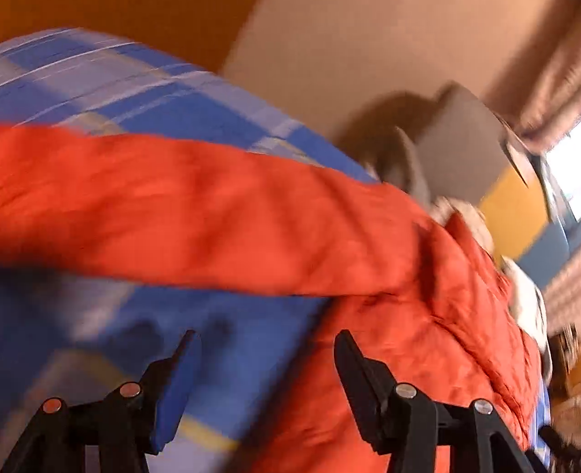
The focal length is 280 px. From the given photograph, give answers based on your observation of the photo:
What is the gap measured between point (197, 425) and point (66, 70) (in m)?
0.45

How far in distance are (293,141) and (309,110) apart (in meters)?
1.03

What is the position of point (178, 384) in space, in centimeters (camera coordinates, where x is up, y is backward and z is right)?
(-4.8, -7.8, -3.6)

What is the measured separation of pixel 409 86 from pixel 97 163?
1273 millimetres

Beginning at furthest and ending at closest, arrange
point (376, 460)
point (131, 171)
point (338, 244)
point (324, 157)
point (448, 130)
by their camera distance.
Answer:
point (448, 130) → point (324, 157) → point (338, 244) → point (131, 171) → point (376, 460)

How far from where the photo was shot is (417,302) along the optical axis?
9.74 inches

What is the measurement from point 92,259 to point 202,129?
0.21 meters

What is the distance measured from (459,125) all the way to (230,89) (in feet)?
2.83

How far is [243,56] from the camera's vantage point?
1.17 metres

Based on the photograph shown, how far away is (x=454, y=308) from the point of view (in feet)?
0.87

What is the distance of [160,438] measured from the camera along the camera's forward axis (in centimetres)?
5.5

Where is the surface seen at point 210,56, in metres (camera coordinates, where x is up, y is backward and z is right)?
(0.827, -1.050, -0.330)

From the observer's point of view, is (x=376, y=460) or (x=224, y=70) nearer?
(x=376, y=460)

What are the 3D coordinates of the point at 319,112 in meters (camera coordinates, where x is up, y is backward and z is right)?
(0.602, -1.270, 0.147)

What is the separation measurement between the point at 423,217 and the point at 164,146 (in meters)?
0.34

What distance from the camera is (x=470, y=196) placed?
3.100 feet

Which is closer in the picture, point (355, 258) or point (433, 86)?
point (355, 258)

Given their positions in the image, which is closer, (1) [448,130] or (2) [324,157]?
(2) [324,157]

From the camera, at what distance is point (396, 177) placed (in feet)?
2.83

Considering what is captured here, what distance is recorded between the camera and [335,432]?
121 mm

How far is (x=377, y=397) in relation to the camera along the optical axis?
72mm

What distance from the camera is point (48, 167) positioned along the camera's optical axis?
0.12 meters

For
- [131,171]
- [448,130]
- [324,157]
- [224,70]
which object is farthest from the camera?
[224,70]
